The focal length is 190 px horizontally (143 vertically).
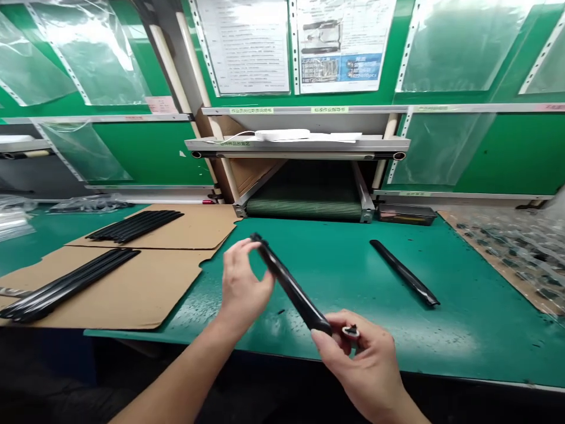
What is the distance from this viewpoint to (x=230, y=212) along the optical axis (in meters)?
0.81

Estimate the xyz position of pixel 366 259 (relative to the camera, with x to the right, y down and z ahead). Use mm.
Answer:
(228, 171, 480)

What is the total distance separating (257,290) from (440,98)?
2.457 ft

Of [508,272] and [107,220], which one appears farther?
[107,220]

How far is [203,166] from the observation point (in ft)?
2.65

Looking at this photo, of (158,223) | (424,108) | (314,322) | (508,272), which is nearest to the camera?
(314,322)

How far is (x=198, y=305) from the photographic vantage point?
41.4 cm

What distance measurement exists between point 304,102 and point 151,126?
0.57 metres

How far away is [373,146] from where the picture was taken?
46.3 cm

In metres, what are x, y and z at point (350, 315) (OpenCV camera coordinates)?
(0.077, 0.153, 0.201)

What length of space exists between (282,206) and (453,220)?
1.972 ft

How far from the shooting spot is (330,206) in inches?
24.80

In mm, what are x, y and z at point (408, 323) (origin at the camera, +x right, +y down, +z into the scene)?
(232, 273, 319)

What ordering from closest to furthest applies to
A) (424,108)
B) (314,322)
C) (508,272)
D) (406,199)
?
(314,322) → (508,272) → (424,108) → (406,199)

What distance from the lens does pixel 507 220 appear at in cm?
50.0

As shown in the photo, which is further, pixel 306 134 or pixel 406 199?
pixel 406 199

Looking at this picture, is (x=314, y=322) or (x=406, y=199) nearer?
(x=314, y=322)

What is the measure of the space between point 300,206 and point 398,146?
1.217 feet

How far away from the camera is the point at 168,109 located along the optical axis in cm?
66.9

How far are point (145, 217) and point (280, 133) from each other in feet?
2.31

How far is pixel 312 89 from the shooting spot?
20.19 inches

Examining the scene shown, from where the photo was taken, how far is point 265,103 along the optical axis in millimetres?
571

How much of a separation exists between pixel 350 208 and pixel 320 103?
1.424 ft
